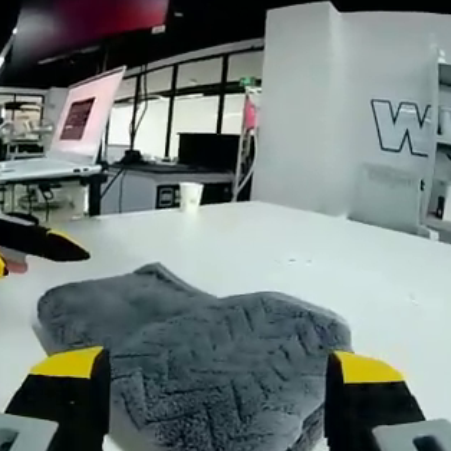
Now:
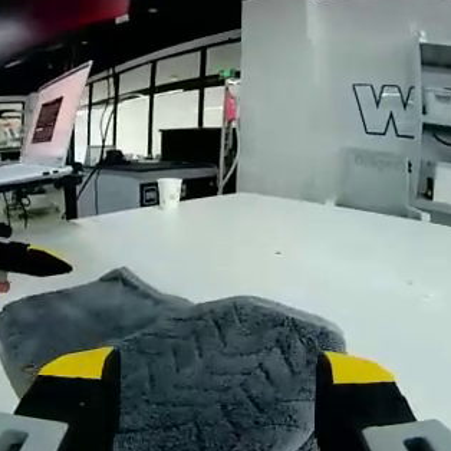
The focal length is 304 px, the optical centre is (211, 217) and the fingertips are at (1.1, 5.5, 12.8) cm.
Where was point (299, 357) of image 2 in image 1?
[313, 342]
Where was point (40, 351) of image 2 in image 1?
[89, 330]
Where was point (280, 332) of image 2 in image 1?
[299, 322]
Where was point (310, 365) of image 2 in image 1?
[322, 351]
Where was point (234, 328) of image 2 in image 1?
[260, 316]
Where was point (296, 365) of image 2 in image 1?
[311, 348]
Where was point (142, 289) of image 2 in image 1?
[176, 283]
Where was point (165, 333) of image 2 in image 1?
[202, 318]
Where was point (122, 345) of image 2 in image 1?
[164, 327]
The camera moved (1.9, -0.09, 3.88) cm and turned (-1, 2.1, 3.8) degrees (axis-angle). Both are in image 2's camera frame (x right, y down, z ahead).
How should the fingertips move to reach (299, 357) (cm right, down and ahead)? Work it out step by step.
Same point in image 1: (313, 342)
Lens distortion: large, but it mostly cancels out here
Corrected for the turn = (313, 342) rotated by (1, -2.1, -3.8) degrees = (308, 328)
Shift in y = 328 - 357 = -29 px
Pixels from centre = 328 - 217 = 111 px
Depth = (focal length * move down - pixels from centre * move ahead) / shift = (304 * (-0.09) - 111 * 3.88) / (-29) = (-27.36 - 430.68) / (-29) = -458.04 / (-29) = 15.8 cm
Right of the camera: about 5.1 cm
Down from the camera: about 8.1 cm
From the fingertips = (right, down, depth) - fingertips = (5.1, 8.1, 15.8) - (1.1, 5.5, 12.8) = (4.0, 2.6, 3.0) cm
Would the fingertips close on that exact spot? no
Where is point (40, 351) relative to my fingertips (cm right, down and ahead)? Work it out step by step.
Same point in image 1: (89, 330)
Lens distortion: too large to triangulate
Depth: about 16.0 cm
Right of the camera: about -11.0 cm
Down from the camera: about 8.6 cm
From the fingertips = (right, down, depth) - fingertips = (-11.0, 8.6, 16.0) - (1.1, 5.5, 12.8) = (-12.1, 3.1, 3.2) cm
Would the fingertips close on that exact spot? no
